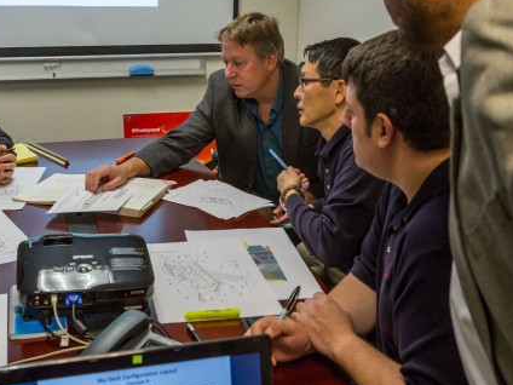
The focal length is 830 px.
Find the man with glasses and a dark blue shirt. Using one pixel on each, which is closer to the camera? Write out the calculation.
Man with glasses: pixel (333, 168), depth ≈ 224.9 cm
Dark blue shirt: pixel (418, 300), depth ≈ 142.3 cm
Comparison: 142.3 < 224.9
Answer: dark blue shirt
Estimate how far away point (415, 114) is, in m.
1.540
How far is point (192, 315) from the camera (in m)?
1.701
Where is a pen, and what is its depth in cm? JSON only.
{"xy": [212, 314], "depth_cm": 170.7}
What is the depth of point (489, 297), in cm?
108.7
